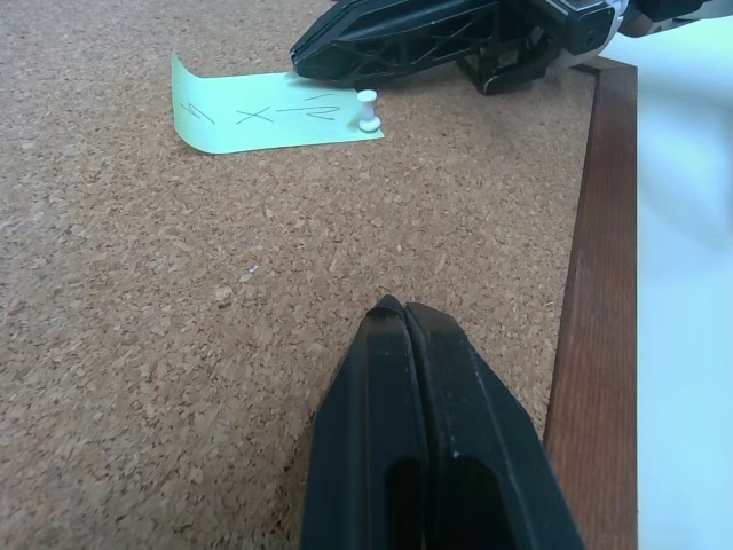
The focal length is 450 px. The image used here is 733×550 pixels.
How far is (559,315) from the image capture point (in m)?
0.115

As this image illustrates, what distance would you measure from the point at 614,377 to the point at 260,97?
0.480 feet

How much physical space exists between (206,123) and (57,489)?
0.382ft

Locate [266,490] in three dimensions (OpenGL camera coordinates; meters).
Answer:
(-0.018, -0.038, -0.081)

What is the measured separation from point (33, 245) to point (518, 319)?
0.121 metres

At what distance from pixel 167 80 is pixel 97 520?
151mm

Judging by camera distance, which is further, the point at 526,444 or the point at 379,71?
the point at 379,71

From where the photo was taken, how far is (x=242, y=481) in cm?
8.1

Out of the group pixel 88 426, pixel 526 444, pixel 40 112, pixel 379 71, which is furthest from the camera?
pixel 379 71

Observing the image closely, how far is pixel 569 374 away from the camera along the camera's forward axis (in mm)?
103

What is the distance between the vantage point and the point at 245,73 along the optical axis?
7.00 inches

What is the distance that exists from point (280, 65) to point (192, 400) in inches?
5.82

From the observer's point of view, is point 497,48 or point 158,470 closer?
point 158,470

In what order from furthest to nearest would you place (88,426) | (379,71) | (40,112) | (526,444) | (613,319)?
(379,71), (40,112), (613,319), (88,426), (526,444)

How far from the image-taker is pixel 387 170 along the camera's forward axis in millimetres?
147

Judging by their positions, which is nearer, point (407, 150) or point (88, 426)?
point (88, 426)

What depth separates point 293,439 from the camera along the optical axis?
0.287 feet

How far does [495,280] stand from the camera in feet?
0.398

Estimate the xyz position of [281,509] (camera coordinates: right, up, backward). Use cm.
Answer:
(-1.5, -4.1, -7.9)

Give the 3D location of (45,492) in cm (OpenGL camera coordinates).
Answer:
(-5.5, -3.6, -7.6)

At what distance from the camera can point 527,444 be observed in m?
0.063

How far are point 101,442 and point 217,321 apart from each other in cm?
3.2

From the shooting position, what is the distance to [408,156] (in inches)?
6.03
